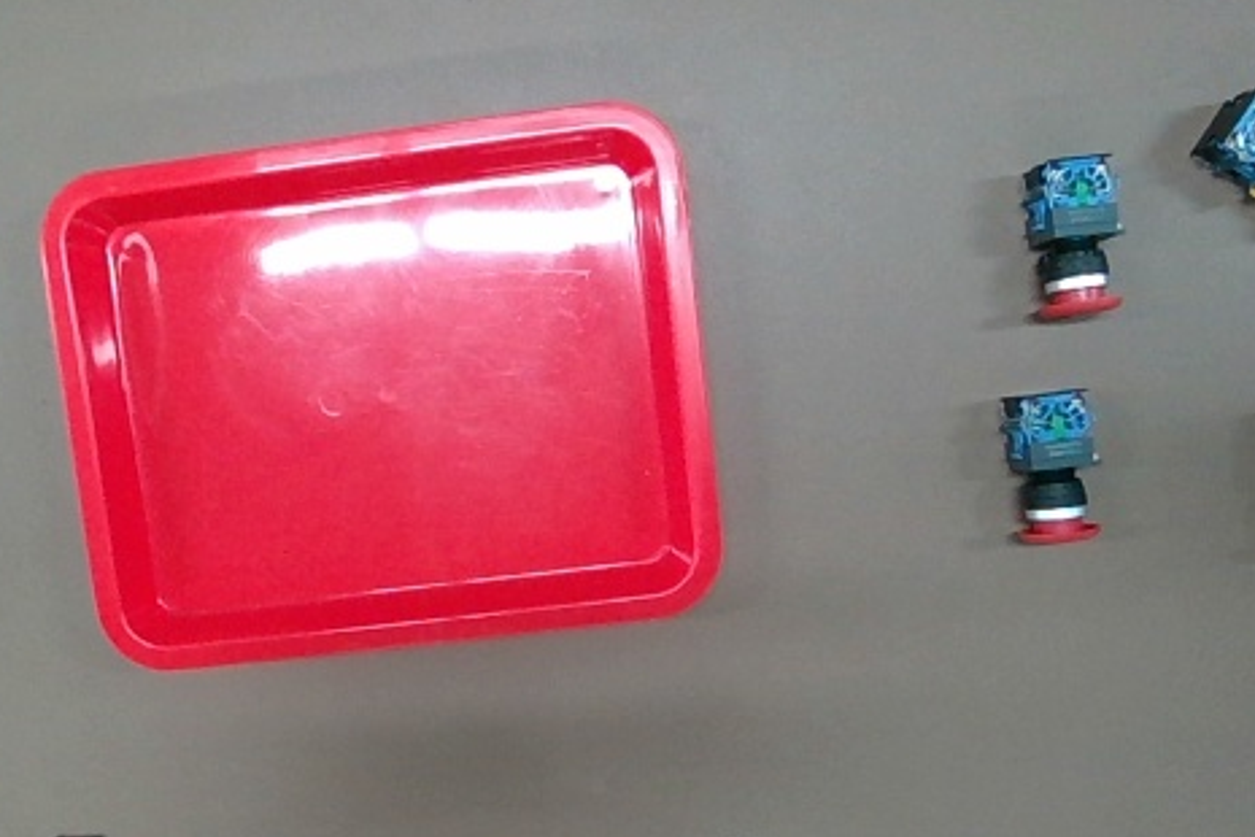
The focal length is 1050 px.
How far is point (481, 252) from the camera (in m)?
0.56
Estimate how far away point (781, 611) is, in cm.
57.1
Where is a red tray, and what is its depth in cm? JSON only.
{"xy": [384, 376], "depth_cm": 56.7}
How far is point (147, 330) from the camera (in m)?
0.57
